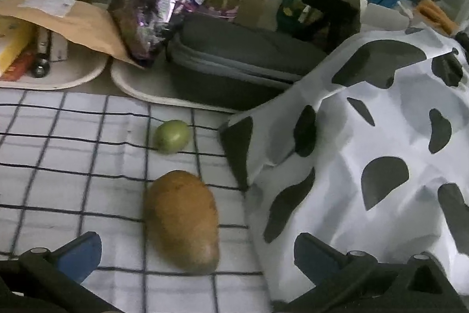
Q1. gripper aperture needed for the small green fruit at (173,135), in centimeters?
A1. I'd estimate 3.2 cm.

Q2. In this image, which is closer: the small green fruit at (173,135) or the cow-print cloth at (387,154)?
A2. The cow-print cloth.

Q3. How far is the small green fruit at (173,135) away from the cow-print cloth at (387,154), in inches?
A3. My estimate is 7.0 in.

